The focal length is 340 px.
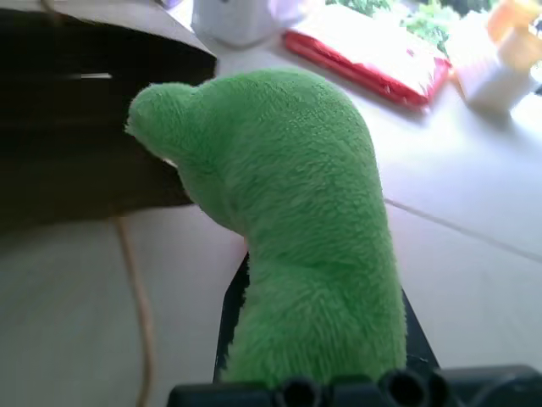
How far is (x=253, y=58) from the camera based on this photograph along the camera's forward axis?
0.390 meters

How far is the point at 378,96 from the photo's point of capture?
41.4cm

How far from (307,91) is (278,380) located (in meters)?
0.076

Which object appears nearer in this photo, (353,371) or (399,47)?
(353,371)

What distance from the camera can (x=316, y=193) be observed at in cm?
8.1

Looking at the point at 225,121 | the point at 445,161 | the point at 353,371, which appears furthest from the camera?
the point at 445,161

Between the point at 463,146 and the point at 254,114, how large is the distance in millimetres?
382

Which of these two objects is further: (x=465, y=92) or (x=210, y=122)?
(x=465, y=92)

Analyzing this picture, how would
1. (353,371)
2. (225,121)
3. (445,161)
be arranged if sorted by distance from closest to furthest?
(353,371), (225,121), (445,161)

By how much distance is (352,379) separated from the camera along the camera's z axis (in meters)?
0.058

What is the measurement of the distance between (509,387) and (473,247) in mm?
280

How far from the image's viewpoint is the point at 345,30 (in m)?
0.443

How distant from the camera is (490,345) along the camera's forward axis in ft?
0.769

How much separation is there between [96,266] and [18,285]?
3.9 centimetres

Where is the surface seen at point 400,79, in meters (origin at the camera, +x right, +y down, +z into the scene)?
(0.162, -0.151, 0.406)

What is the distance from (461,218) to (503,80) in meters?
0.256

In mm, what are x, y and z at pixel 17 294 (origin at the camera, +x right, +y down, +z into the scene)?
(-132, 48, 175)

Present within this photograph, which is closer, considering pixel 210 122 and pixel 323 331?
pixel 323 331

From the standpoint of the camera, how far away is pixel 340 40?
1.372ft

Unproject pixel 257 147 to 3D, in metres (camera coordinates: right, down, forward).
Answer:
(-0.003, -0.016, 0.093)

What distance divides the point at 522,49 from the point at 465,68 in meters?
0.065

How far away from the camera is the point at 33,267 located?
184mm

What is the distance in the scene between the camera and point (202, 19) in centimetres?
39.4
